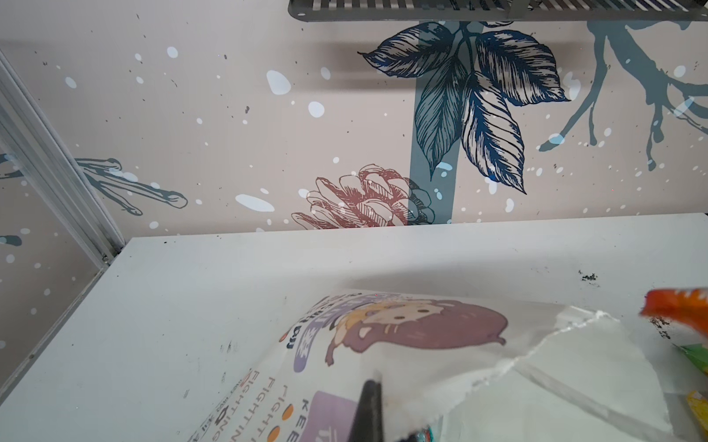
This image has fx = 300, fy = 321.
Taking depth into account, the spot at pixel (239, 368) and the spot at pixel (352, 0) are 0.394 m apart.
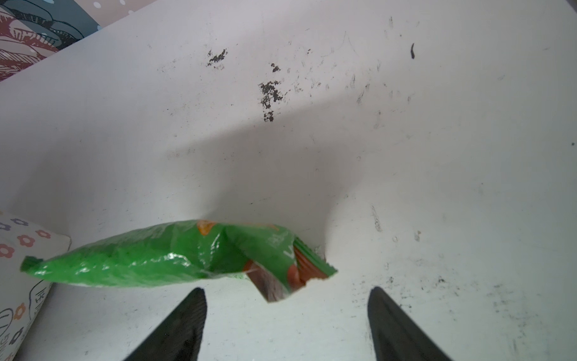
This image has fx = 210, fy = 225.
Taking depth into account, the spot at pixel (262, 122) and the spot at pixel (141, 35) are 0.239 m apart.
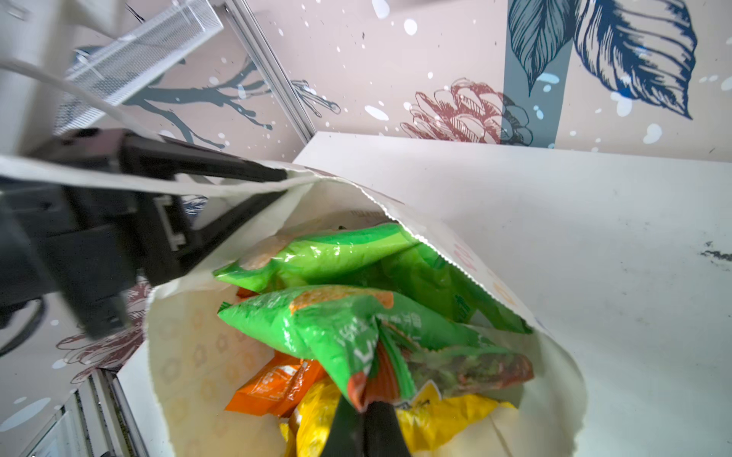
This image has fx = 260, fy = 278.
Taking depth into account, the spot at pixel (373, 392) and the spot at pixel (514, 55) are 0.487 m apart.
